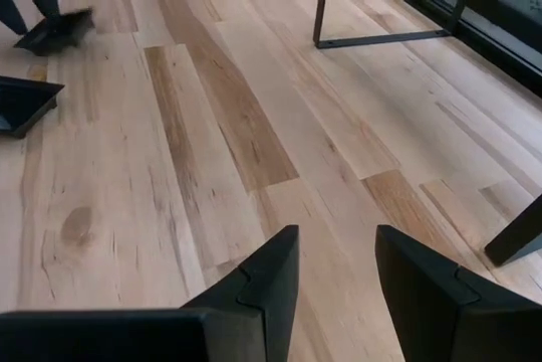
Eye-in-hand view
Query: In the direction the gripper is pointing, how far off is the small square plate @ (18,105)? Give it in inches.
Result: 6.9 inches.
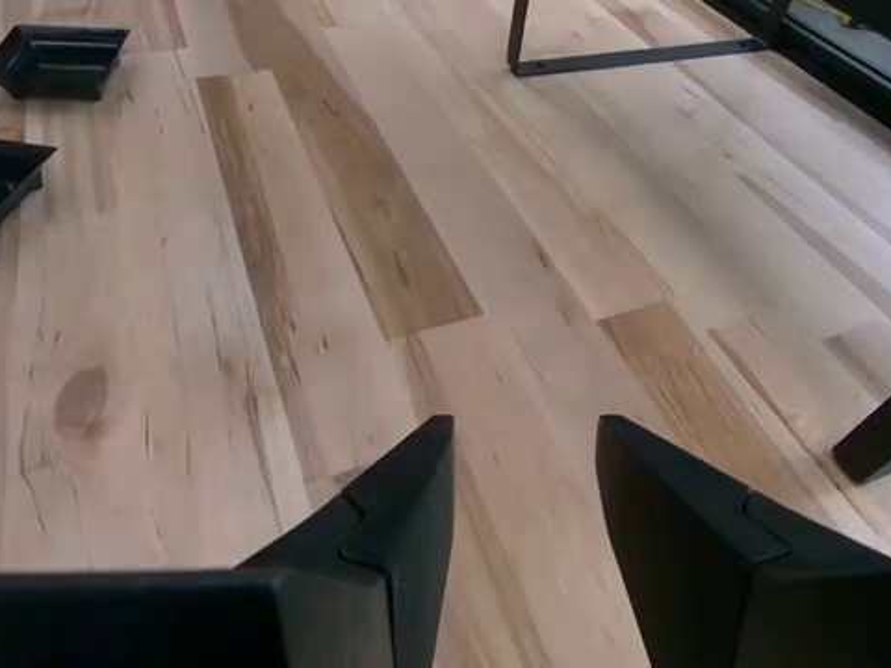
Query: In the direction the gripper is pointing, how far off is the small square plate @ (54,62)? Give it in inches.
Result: 11.0 inches.
